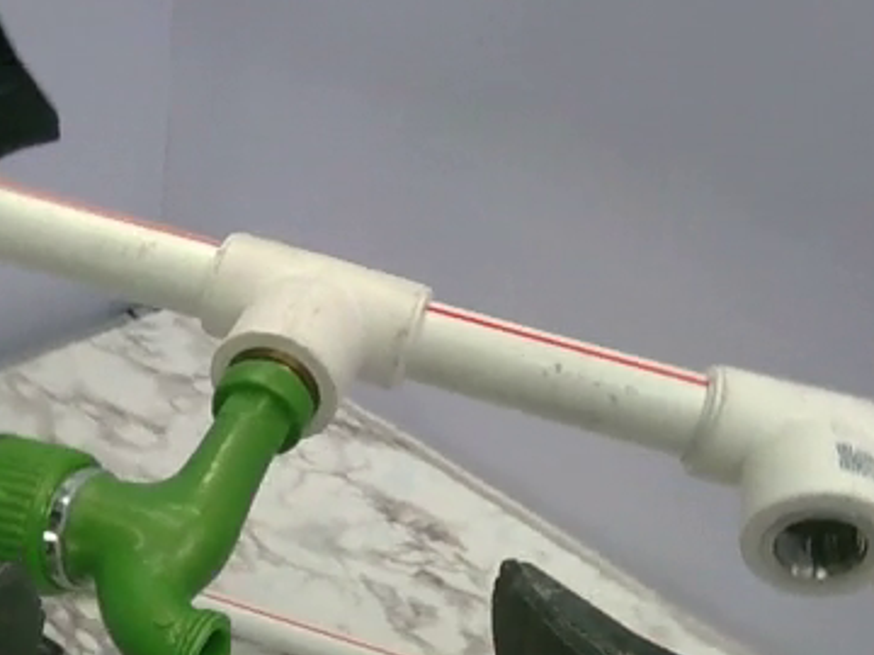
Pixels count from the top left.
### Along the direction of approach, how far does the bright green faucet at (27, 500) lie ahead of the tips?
5 centimeters

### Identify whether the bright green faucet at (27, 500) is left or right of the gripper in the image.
Left

